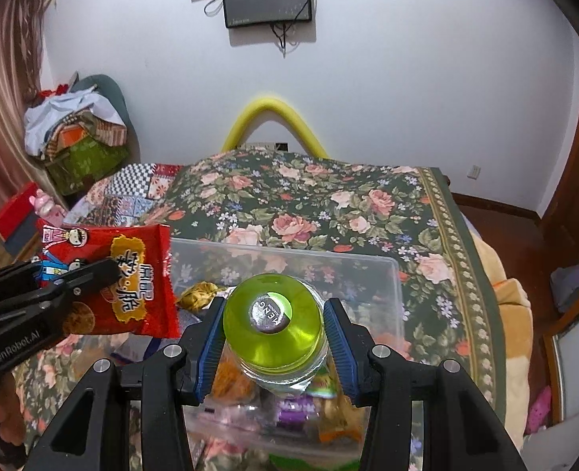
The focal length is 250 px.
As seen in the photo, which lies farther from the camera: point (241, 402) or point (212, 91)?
Point (212, 91)
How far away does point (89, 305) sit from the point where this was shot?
11.8 cm
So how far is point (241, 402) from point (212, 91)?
135.5 cm
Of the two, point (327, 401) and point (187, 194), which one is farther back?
Point (187, 194)
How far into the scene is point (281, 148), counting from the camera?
131.6 cm
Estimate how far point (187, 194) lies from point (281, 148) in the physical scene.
98.5 cm
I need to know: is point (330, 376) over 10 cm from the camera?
Yes
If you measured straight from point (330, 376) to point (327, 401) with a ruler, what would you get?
2.2 cm
